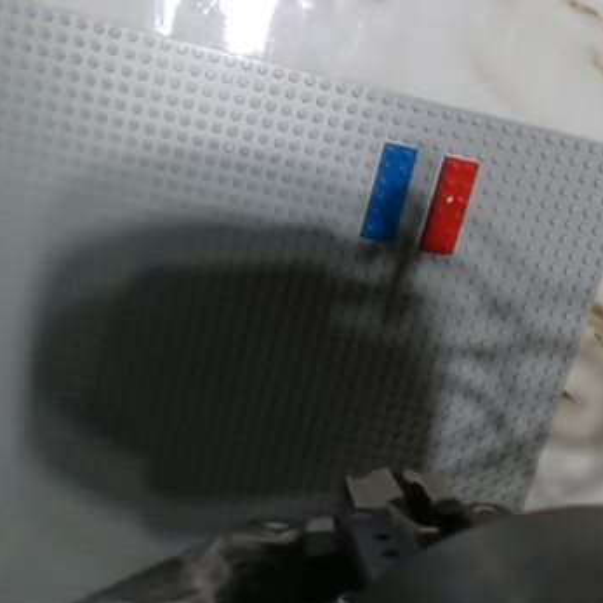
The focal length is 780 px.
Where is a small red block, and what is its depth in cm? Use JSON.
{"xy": [461, 171], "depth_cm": 39.7}
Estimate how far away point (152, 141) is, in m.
0.391
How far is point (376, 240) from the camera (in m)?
0.410
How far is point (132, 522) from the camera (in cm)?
44.3
